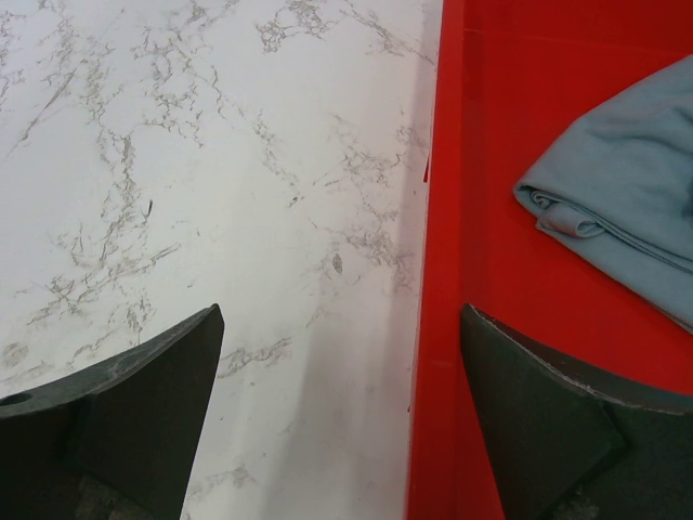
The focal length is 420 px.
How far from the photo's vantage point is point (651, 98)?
296 mm

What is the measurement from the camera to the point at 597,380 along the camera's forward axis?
8.2 cm

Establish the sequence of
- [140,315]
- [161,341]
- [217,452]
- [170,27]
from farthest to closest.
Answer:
[170,27] → [140,315] → [217,452] → [161,341]

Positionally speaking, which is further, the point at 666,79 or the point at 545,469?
the point at 666,79

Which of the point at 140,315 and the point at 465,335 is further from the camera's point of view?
the point at 140,315

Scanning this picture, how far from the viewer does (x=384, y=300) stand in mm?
237

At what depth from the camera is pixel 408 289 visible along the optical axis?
0.242 metres

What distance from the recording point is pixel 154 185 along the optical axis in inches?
10.96

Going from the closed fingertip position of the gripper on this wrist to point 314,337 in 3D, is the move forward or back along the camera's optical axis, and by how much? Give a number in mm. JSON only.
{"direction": "forward", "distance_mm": 76}

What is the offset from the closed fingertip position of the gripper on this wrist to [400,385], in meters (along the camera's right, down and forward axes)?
(0.030, 0.041, 0.063)

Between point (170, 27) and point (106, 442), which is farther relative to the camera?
point (170, 27)

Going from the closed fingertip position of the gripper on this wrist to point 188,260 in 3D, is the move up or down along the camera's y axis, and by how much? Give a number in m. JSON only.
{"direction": "up", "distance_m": 0.021}

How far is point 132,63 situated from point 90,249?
0.189 meters

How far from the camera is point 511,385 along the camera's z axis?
0.343ft

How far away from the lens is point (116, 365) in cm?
9.4

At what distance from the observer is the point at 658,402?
6.8 cm

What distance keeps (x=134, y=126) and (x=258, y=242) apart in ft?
0.475

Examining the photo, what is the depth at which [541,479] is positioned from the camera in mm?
89

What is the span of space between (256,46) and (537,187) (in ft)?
0.875

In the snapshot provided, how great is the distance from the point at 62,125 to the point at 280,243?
0.651 ft

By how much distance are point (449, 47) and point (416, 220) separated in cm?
10.1

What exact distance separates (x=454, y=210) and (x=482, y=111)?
0.604ft

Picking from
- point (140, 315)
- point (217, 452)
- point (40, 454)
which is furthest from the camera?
point (140, 315)

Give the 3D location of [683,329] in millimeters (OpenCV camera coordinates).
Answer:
(187, 38, 231)

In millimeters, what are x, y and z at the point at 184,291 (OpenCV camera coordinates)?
(-89, 17, 237)

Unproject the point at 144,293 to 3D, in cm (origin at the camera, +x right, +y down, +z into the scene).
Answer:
(-11.2, 1.8, 23.6)

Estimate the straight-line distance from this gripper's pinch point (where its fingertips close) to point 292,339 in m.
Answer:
0.081
